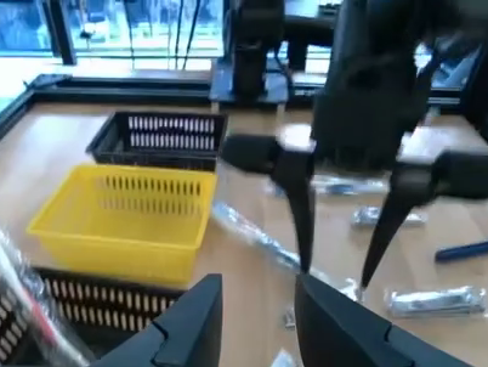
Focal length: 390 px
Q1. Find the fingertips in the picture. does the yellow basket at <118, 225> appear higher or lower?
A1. higher

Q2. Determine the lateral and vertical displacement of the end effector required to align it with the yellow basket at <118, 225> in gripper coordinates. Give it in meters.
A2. 0.122 left / 0.092 down

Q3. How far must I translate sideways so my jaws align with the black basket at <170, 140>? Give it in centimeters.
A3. 7.9 left

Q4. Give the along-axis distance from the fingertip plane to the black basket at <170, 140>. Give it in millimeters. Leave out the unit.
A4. 437

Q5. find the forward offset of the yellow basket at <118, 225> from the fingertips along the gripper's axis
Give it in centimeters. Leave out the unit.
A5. 30.0

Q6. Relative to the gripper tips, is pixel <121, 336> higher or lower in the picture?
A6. lower

